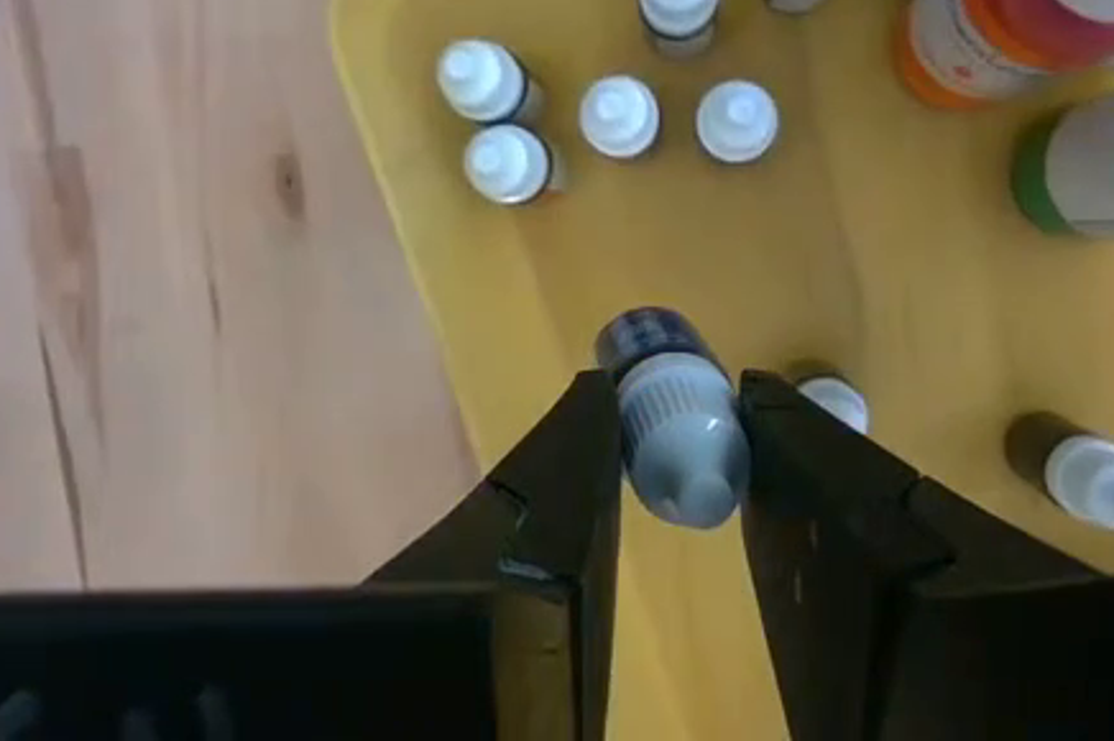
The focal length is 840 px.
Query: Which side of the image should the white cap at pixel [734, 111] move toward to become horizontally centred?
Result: left
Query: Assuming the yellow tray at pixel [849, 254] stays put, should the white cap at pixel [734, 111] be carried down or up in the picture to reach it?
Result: down
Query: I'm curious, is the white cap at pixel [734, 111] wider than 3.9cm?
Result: no
